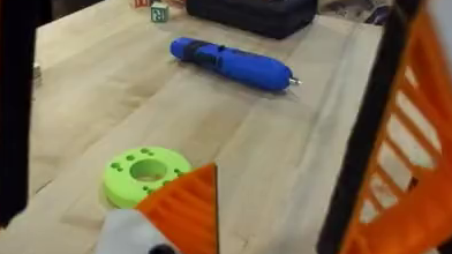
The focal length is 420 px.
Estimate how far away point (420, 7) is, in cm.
11.0
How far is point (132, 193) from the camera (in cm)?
39.1
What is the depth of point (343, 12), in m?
1.58
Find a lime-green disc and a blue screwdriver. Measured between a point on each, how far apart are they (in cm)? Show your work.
Lime-green disc: pixel (140, 171), depth ≈ 43.2 cm
Blue screwdriver: pixel (257, 71), depth ≈ 59.9 cm
Difference across the image ≈ 19.5 cm
Depth difference = 59.9 - 43.2 = 16.7 cm
Straight-line distance = sqrt(difference across the image^2 + depth difference^2) = sqrt(19.5^2 + 16.7^2) = 25.7 cm
